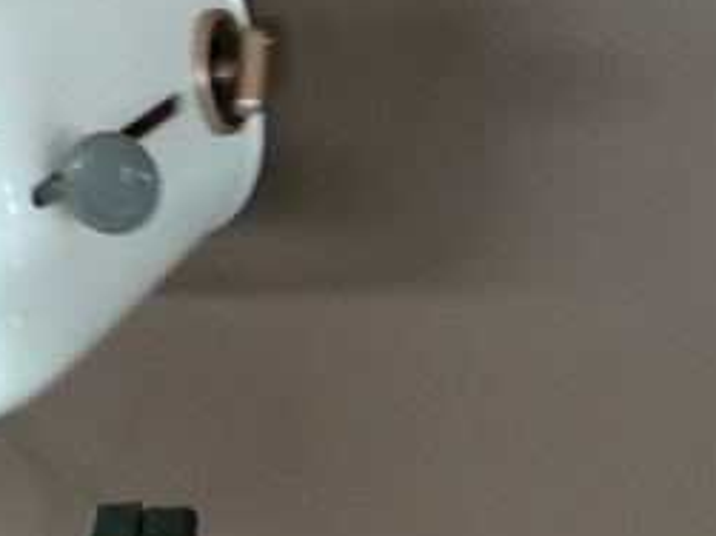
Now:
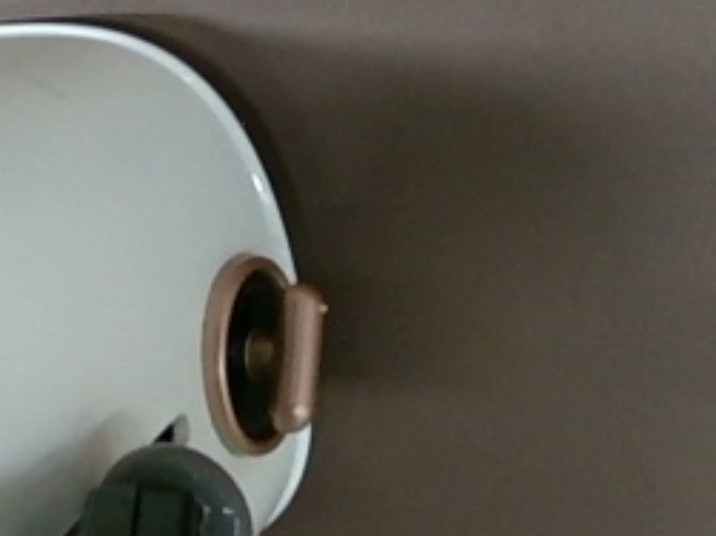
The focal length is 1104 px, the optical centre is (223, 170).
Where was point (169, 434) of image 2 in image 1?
[168, 106]
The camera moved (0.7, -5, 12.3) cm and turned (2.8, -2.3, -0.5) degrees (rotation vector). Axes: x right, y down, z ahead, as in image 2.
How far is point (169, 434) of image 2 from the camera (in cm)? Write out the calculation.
Match in image 1: (168, 106)
Lens distortion: small
With the camera's turn undone = (168, 106) rotated by (-2.8, 2.3, 0.5) degrees = (213, 160)
Disparity in y = 160 - 434 = -274 px
Pixels from centre = 160 - 170 = -10 px
Depth = (focal length * move down - pixels from centre * move ahead) / disparity = (1104 * (-5) - (-10) * 12.3) / (-274) = (-5520 - (-123)) / (-274) = -5397 / (-274) = 19.7 cm
